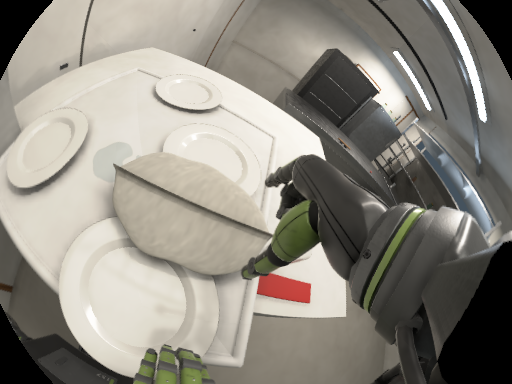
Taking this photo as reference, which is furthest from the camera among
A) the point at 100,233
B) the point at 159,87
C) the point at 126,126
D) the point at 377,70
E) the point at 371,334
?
the point at 377,70

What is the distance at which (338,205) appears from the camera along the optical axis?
0.254 feet

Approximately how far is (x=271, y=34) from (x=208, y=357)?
4171mm

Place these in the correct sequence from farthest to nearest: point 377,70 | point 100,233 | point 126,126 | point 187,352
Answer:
point 377,70, point 126,126, point 100,233, point 187,352

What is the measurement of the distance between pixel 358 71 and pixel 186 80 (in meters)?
2.63

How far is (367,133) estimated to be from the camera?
246.1 cm

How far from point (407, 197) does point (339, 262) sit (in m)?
4.25

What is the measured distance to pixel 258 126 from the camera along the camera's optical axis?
667 millimetres

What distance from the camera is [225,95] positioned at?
777mm

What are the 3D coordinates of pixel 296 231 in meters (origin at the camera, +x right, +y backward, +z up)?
(0.024, -0.097, -0.024)

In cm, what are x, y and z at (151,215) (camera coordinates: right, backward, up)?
(-17.2, -23.8, -3.9)

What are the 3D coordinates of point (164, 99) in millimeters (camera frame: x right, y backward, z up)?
(-313, -456, 316)

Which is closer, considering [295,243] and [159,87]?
[295,243]

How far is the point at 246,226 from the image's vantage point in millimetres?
317

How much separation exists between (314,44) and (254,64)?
1390 millimetres

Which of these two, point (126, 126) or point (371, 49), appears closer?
point (126, 126)

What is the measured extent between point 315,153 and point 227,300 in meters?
0.91

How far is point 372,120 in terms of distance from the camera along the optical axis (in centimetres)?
226.0

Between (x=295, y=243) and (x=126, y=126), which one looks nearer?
(x=295, y=243)

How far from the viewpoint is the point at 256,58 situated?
2833 millimetres

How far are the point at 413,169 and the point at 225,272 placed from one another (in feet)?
14.94

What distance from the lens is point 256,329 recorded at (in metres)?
1.02

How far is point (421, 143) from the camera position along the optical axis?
2606 mm
